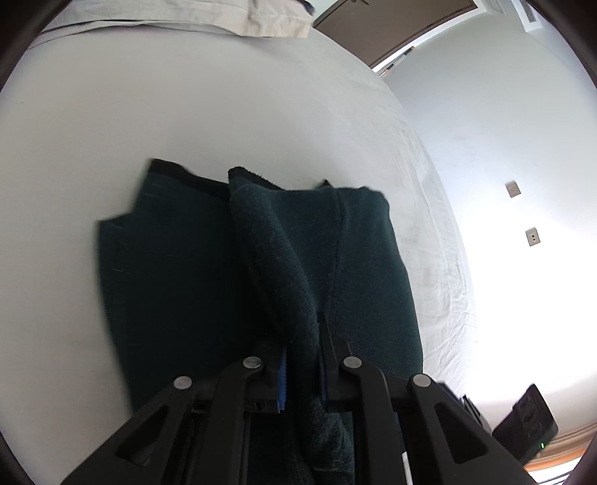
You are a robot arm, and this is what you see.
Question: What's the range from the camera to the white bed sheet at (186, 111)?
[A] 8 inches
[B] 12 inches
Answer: [A] 8 inches

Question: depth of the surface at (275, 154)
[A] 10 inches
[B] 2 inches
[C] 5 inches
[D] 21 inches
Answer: [A] 10 inches

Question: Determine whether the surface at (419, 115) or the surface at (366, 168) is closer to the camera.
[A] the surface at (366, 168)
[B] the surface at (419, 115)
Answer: [A] the surface at (366, 168)

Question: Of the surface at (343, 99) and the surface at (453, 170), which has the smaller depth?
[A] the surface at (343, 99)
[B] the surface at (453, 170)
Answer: [A] the surface at (343, 99)

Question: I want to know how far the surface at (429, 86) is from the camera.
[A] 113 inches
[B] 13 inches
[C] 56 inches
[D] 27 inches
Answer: [C] 56 inches

